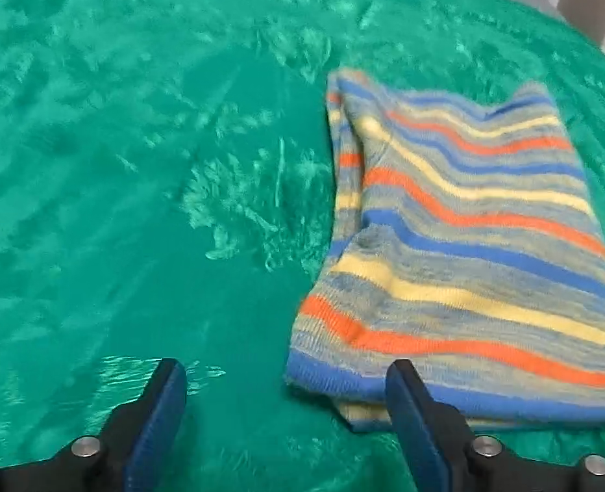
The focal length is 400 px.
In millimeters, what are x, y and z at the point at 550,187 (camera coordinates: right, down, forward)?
(152, -37, 208)

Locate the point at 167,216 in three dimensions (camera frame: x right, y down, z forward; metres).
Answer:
(-0.068, -0.015, 0.194)

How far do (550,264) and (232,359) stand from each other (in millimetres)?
163

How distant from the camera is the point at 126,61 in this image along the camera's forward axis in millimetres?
299

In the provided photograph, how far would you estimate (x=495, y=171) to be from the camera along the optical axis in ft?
0.745

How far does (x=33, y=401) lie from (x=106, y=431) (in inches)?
3.28

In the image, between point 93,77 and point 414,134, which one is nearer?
point 414,134

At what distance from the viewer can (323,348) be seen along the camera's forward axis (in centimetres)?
14.2

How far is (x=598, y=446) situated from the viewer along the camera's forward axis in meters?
0.136

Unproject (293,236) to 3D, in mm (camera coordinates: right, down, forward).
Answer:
(-5, -5, 195)

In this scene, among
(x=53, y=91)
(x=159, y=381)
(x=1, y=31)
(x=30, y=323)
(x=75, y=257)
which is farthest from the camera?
(x=1, y=31)

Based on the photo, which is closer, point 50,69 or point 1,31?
point 50,69

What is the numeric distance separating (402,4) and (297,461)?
23.68 inches

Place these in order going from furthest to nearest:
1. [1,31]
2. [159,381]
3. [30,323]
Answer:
[1,31], [30,323], [159,381]

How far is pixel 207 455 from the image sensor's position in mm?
126

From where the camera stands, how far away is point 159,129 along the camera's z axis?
0.238m

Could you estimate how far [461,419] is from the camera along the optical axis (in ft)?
0.280

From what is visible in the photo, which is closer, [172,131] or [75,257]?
[75,257]

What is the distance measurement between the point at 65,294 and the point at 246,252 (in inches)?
3.46

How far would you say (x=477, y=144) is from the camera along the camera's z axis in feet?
0.805

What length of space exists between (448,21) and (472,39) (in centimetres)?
6.3

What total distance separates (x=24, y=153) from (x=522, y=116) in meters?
0.349

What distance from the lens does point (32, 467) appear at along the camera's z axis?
62mm
